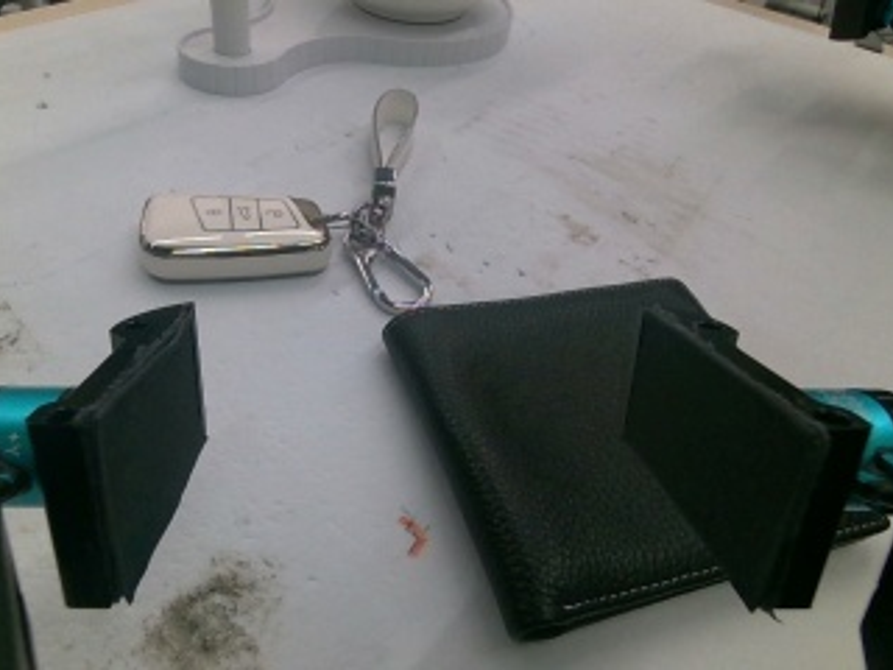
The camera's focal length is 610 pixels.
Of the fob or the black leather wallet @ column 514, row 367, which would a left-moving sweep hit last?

the fob

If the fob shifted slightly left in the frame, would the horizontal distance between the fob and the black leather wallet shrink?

no

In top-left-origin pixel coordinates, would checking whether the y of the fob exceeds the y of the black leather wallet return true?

no

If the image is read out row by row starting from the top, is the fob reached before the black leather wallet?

yes

